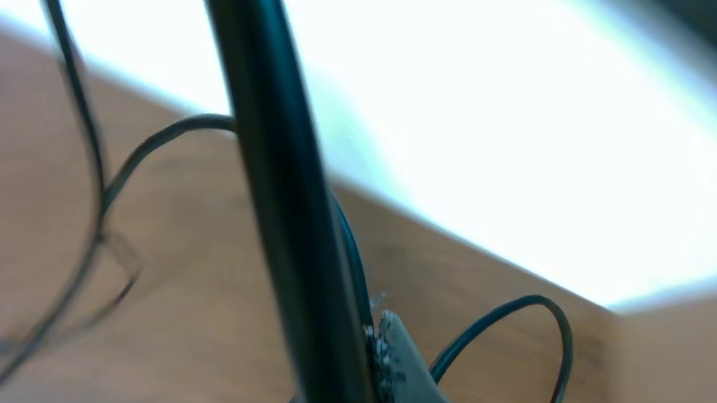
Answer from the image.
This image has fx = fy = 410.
the surface at 415,57 or the surface at 343,146 farther away: The surface at 343,146.
the surface at 386,258 or the surface at 712,130 farther away: The surface at 386,258.
the surface at 387,9 distance from viewpoint: 15.5 inches.
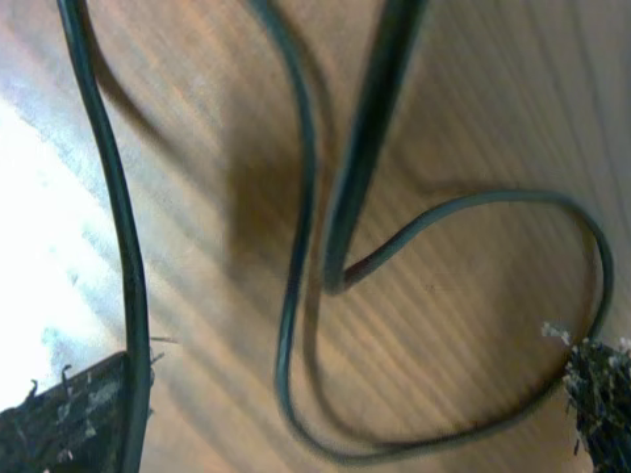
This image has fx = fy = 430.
the surface at 581,174 or the surface at 84,393 farther away: The surface at 581,174.
the surface at 518,448 or the surface at 116,55 farther away: The surface at 518,448.
the surface at 476,220 distance from viewpoint: 6.6 inches.
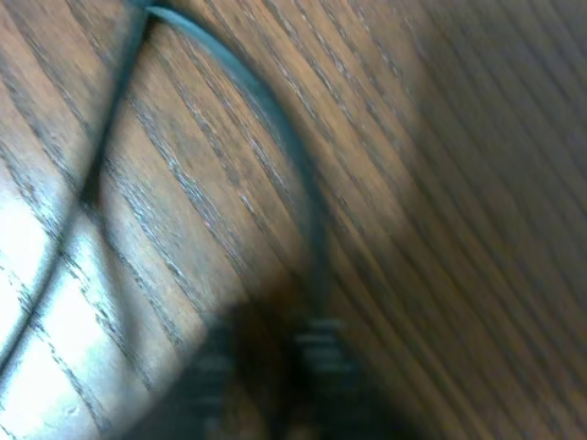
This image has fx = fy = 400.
the surface at 416,132 distance from viewpoint: 4.1 inches.
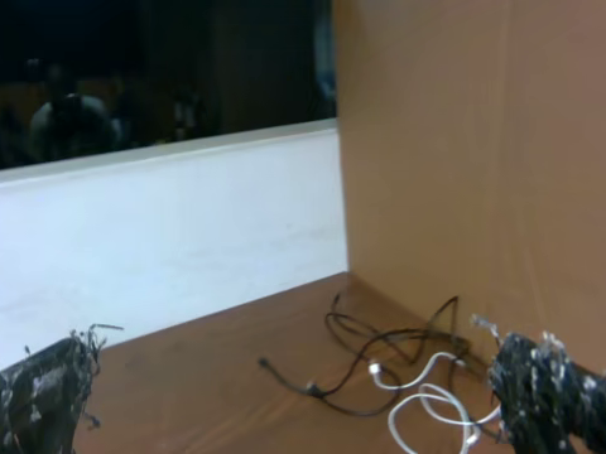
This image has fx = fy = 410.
the surface at 523,97 distance from viewpoint: 21.7 inches.
